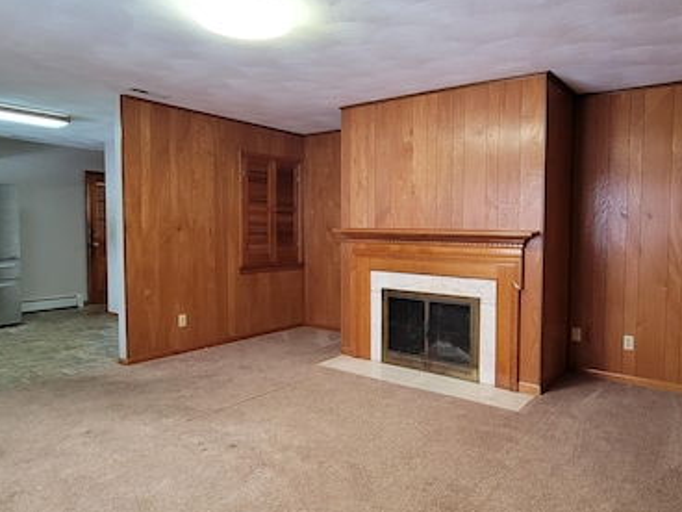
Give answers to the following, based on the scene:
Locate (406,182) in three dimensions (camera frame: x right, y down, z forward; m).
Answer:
(0.58, -0.62, 4.15)

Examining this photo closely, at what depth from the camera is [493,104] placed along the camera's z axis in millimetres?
3586

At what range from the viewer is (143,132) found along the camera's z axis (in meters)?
4.63

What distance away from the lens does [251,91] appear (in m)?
4.16

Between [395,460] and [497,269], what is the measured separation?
168 centimetres

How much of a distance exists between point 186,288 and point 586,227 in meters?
3.68

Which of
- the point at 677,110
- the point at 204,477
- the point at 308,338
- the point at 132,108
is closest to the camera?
the point at 204,477

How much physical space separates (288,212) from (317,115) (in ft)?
4.42

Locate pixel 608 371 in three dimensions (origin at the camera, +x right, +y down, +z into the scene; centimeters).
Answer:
(214, 92, 370)

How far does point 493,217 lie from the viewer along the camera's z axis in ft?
11.9

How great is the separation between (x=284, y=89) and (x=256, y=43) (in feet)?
3.35

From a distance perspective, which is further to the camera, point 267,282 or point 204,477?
point 267,282

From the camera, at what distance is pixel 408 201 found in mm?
4152

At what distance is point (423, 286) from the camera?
13.3ft

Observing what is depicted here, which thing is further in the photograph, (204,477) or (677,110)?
(677,110)

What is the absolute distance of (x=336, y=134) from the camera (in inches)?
227

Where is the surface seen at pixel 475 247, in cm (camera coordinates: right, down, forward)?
(105, -6, 371)

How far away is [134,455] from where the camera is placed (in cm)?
273

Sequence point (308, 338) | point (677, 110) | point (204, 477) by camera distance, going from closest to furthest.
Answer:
point (204, 477), point (677, 110), point (308, 338)

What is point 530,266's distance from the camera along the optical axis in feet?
11.3

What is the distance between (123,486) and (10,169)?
19.7ft

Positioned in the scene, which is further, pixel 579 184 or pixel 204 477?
pixel 579 184

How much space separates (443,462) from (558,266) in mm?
1901
